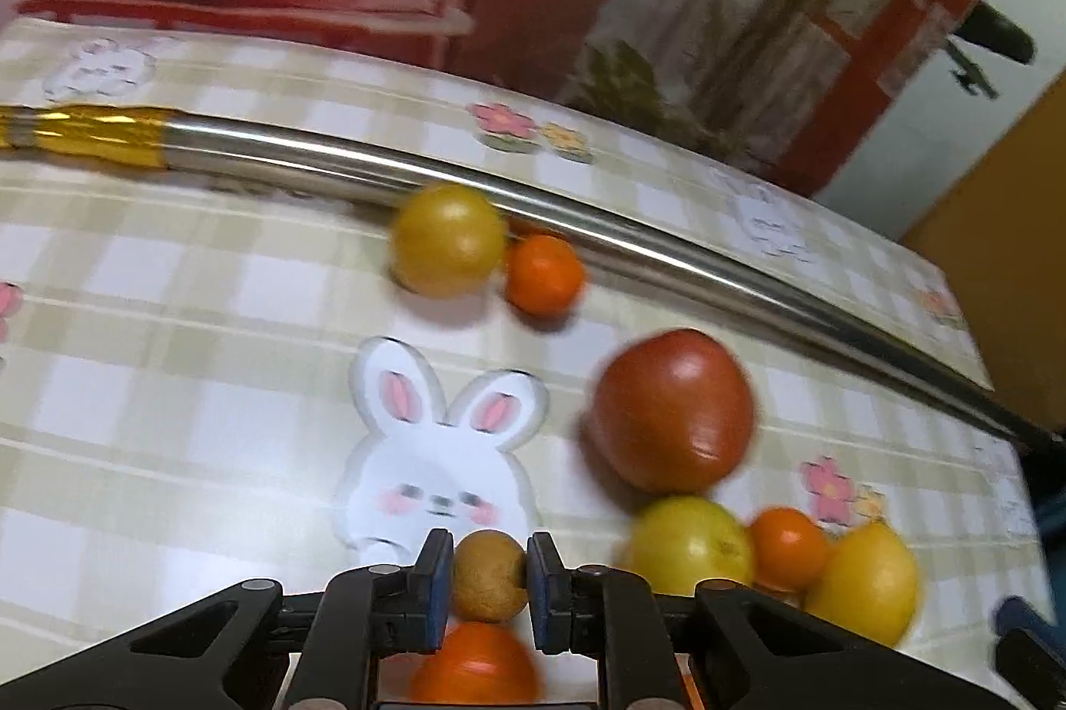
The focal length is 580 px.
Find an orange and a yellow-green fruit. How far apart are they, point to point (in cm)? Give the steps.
Orange: at (546, 277), depth ≈ 23.5 cm
Yellow-green fruit: at (866, 590), depth ≈ 18.5 cm
Difference in the image plane ≈ 18.0 cm
Depth difference = 23.5 − 18.5 = 5.0 cm
Straight-line distance = √(difference in the image plane² + depth difference²) = √(18.0² + 5.0²) = 18.7 cm
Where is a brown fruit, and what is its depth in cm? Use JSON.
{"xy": [670, 416], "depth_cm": 18.7}
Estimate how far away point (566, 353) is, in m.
0.249
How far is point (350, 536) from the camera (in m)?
0.184
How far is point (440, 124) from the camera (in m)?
0.303
